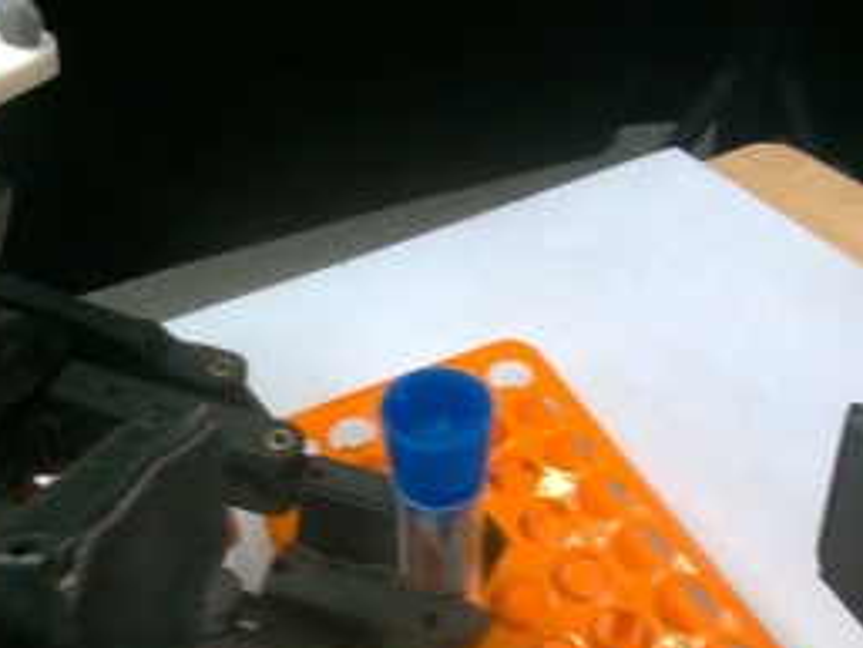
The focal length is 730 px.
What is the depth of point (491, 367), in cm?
30.0
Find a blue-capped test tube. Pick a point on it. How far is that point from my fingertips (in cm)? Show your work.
Where the fingertips would meet: at (506, 444), depth ≈ 11.2 cm
Blue-capped test tube: at (438, 404), depth ≈ 10.7 cm
Ahead = object depth - fingertip depth = 10.7 - 11.2 = -0.5 cm
Right of the fingertips ≈ -1.0 cm
Down from the fingertips ≈ -0.6 cm
Distance = √(ahead² + right² + down²) = √((-0.5)² + (-1.0)² + (-0.6)²) = 1.3 cm
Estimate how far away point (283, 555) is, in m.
0.124
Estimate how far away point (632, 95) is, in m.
1.428
